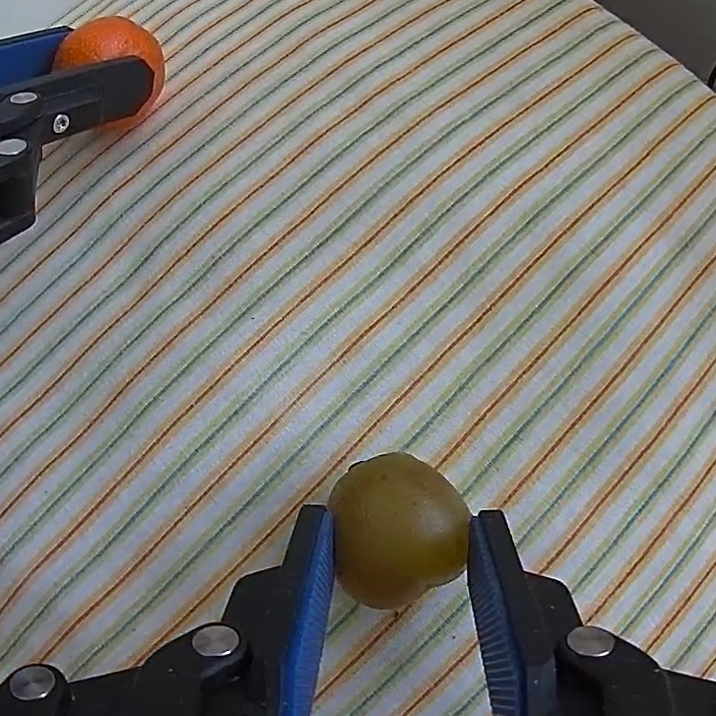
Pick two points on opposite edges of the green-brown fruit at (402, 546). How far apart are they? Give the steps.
Actual size ≈ 3.3 cm
Edges: (391, 452), (410, 603)
Size in pixels = √((410 − 391)² + (603 − 452)²) = 152 px
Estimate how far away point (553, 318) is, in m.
0.15
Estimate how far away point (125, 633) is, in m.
0.13
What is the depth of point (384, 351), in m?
0.15
